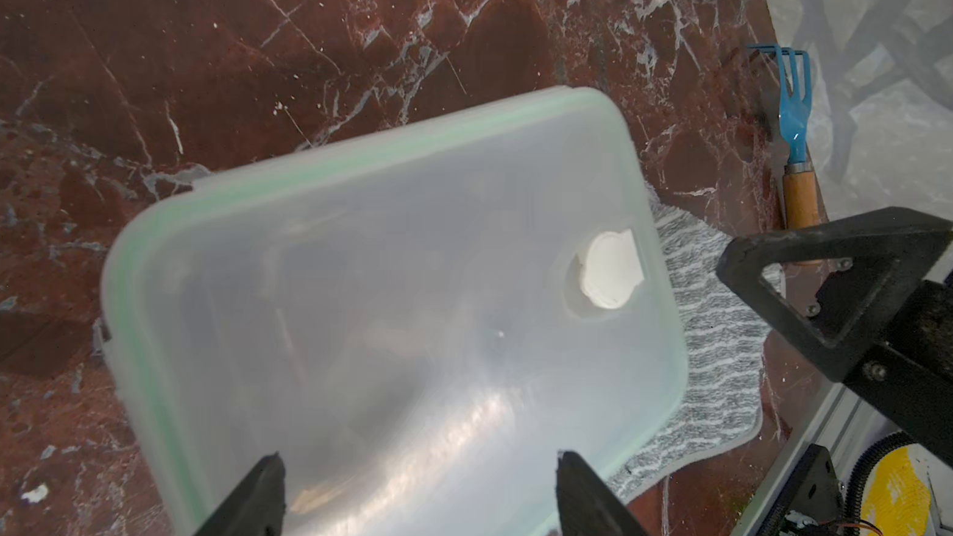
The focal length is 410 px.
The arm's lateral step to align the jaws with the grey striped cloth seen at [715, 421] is 0.21 meters to the right.
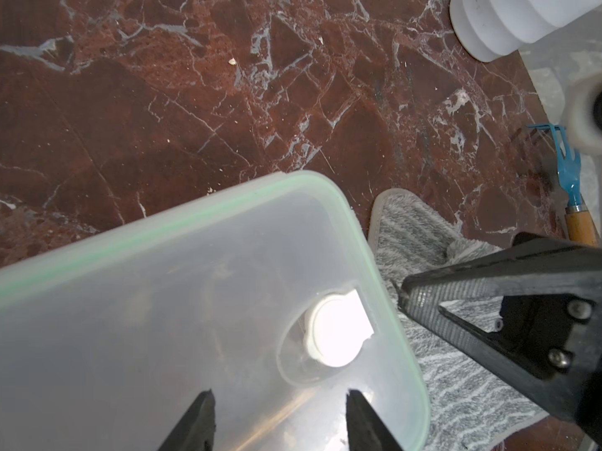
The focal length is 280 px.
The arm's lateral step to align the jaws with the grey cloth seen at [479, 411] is 0.18 meters to the right.
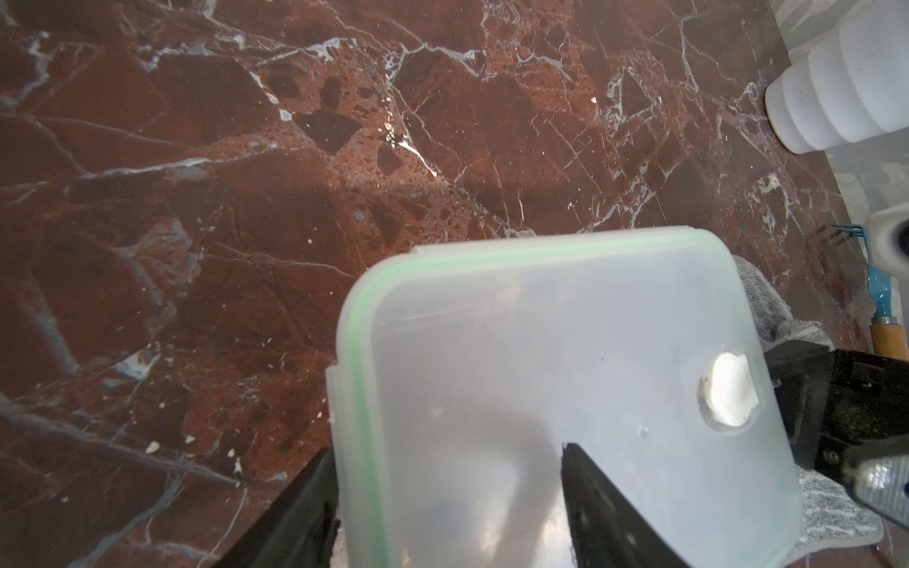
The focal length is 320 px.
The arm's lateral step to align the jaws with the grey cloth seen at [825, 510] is 0.31 meters to the right.
